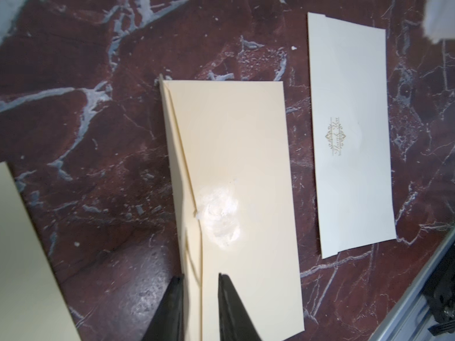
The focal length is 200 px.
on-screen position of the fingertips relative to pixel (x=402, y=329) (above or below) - above
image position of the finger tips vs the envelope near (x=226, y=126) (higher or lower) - lower
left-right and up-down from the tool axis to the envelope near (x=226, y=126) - 2.2 centimeters right; 4.8 centimeters up
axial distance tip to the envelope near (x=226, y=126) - 9.7 centimeters
